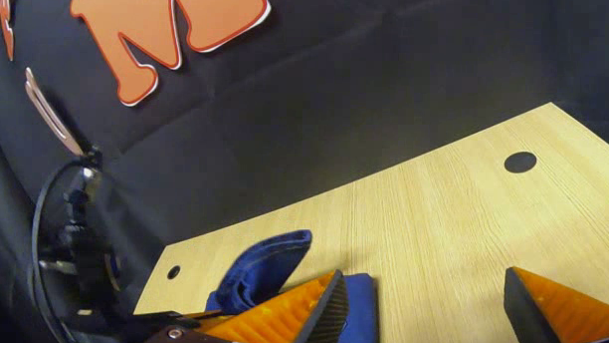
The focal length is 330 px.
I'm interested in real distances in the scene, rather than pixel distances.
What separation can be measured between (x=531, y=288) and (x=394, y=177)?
45.9 cm

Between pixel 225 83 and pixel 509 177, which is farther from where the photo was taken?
pixel 225 83

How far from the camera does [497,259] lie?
0.29 meters

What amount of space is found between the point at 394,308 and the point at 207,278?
41.8cm

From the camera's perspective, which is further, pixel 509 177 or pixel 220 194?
pixel 220 194

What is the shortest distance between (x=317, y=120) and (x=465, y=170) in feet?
0.86

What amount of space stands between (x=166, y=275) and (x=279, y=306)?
2.429 ft

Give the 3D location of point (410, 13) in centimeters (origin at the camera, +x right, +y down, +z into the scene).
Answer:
(14.2, -26.8, 40.0)

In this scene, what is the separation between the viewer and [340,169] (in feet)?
1.96

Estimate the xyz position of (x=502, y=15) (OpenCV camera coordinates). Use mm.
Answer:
(295, -285, 373)

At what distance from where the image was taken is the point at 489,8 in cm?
37.0

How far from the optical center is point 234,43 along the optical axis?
459 mm

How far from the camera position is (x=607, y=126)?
1.270ft

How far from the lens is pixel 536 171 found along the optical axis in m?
0.36

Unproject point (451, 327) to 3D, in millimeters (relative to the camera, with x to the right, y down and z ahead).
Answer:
(130, 185, 262)

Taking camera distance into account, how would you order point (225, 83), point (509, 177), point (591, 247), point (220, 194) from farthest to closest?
point (220, 194) > point (225, 83) > point (509, 177) > point (591, 247)

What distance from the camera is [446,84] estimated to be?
1.532 feet

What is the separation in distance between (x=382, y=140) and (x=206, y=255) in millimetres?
486

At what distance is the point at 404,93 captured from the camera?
487 millimetres

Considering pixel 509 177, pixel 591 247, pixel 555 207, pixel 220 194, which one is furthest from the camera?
pixel 220 194

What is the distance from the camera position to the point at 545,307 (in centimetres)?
8.2

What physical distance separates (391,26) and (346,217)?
13.92 inches

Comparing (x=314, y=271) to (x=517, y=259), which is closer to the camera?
(x=517, y=259)
